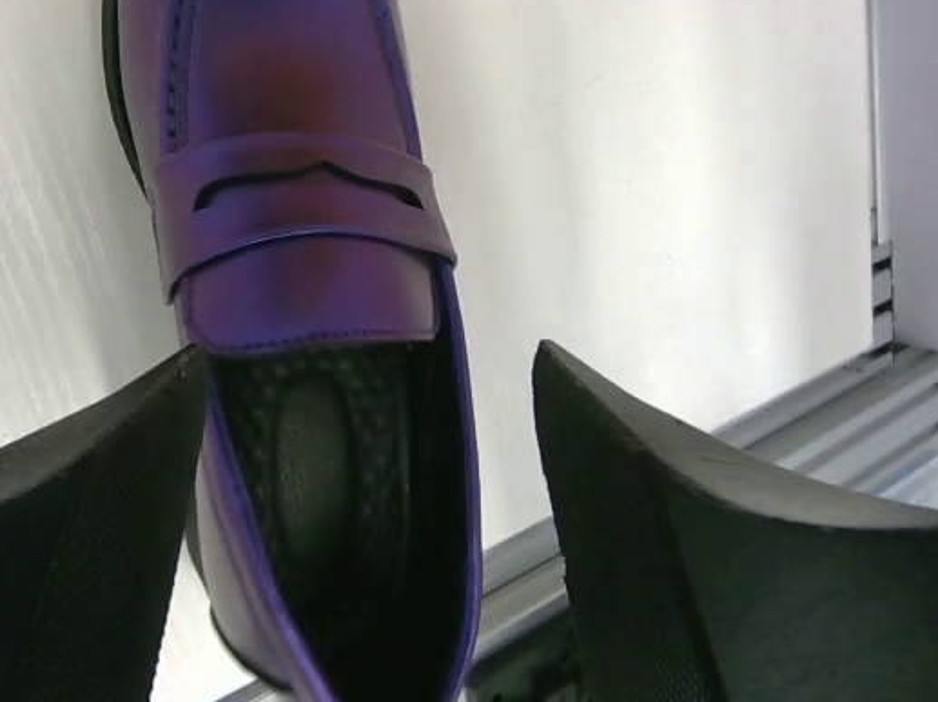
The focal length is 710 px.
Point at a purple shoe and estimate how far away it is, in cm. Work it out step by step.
Location: (263, 113)
Opposite edges: (164, 289), (447, 235)
Size in pixels = sqrt((447 - 164)^2 + (289 - 235)^2) = 288 px
Actual size ≈ 7.9 cm
Depth = focal length * actual size / size in pixels = 710 * 7.9 / 288 = 19.5 cm
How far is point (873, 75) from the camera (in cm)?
40.1
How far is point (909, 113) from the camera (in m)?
0.433
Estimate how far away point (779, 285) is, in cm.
38.6
